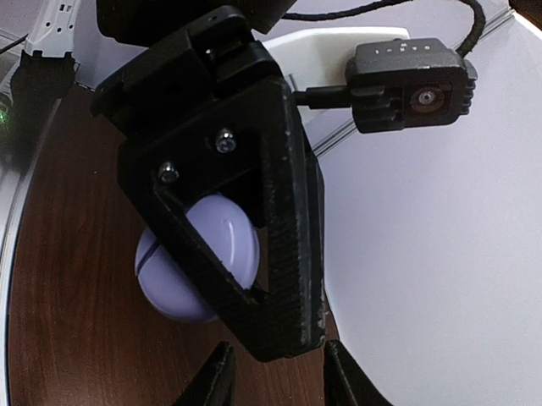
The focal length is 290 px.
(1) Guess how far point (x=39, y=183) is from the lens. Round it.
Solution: 13 in from the camera.
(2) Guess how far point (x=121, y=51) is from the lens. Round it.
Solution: 19 in from the camera.
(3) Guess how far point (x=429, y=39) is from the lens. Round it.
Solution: 4 in from the camera.
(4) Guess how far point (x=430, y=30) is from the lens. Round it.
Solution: 24 in from the camera.
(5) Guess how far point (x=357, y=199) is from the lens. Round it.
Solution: 31 in from the camera.
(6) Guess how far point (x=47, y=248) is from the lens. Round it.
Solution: 12 in from the camera.
